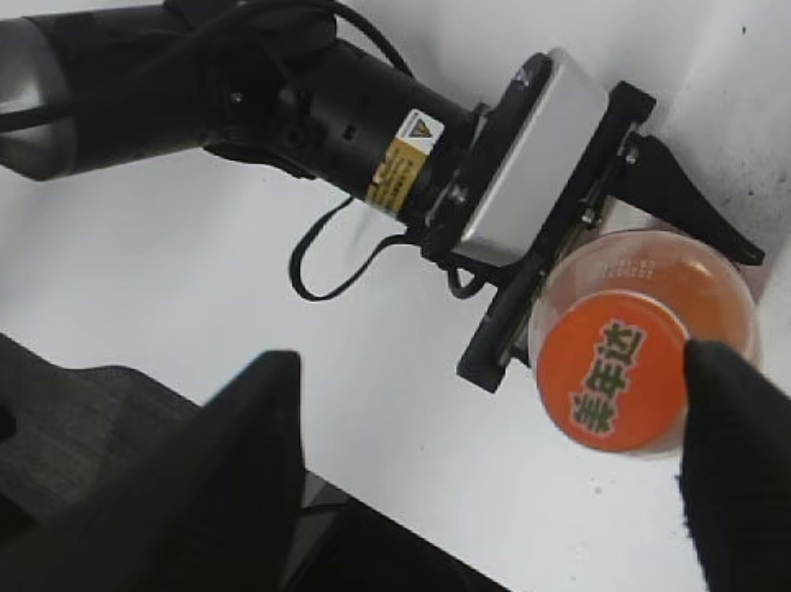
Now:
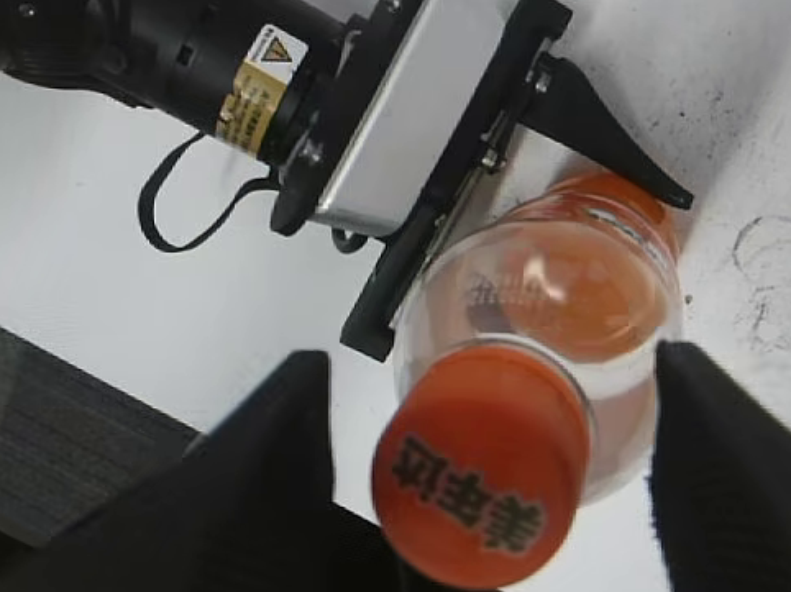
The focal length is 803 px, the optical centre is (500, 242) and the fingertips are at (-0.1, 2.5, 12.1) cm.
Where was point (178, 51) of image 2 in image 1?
[344, 130]
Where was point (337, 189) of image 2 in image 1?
[478, 222]
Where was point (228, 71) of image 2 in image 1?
[382, 145]
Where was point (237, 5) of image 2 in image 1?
[390, 95]
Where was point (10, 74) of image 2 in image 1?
[209, 149]
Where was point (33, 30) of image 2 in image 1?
[235, 112]
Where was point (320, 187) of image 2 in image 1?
[464, 222]
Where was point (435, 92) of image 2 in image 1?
[555, 151]
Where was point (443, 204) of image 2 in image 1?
[549, 252]
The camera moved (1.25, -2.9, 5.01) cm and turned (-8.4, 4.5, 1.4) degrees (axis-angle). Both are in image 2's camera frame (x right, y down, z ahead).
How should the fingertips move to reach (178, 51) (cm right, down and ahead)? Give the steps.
Match in image 1: (344, 130)
Lens distortion: small
Corrected for the turn = (344, 130) rotated by (8.4, -4.5, -1.4) degrees = (267, 8)
Disparity in x = 267 - 178 = 89 px
Pixels from centre = 267 - 500 = -233 px
Depth = (focal length * move right - pixels from centre * move ahead) / disparity = (803 * 1.25 - (-233) * 5.01) / 89 = (1003.75 - (-1167.33)) / 89 = 2171.08 / 89 = 24.4 cm
Right of the camera = (x - centre x) * depth / focal length = (178 - 500) * 24.4 / 803 = -9.8 cm
Down from the camera = (y - centre y) * depth / focal length = (51 - 242) * 24.4 / 803 = -5.8 cm
Offset = (right, down, depth) - fingertips = (-9.8, -5.8, 24.4) - (-0.1, 2.5, 12.1) = (-9.7, -8.3, 12.3) cm
Would closing now pinch that exact spot? no
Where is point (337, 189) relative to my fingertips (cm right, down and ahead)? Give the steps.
Match in image 1: (478, 222)
Lens distortion: small
Corrected for the turn = (478, 222) rotated by (8.4, -4.5, -1.4) degrees = (412, 104)
Disparity in y = 104 - 189 = -85 px
Pixels from centre = 104 - 242 = -138 px
Depth = (focal length * move down - pixels from centre * move ahead) / disparity = (803 * (-2.9) - (-138) * 5.01) / (-85) = (-2328.7 - (-691.38)) / (-85) = -1637.32 / (-85) = 19.3 cm
Right of the camera = (x - centre x) * depth / focal length = (337 - 500) * 19.3 / 803 = -3.9 cm
Down from the camera = (y - centre y) * depth / focal length = (189 - 242) * 19.3 / 803 = -1.3 cm
Offset = (right, down, depth) - fingertips = (-3.9, -1.3, 19.3) - (-0.1, 2.5, 12.1) = (-3.8, -3.8, 7.2) cm
Would closing now pinch that exact spot? no
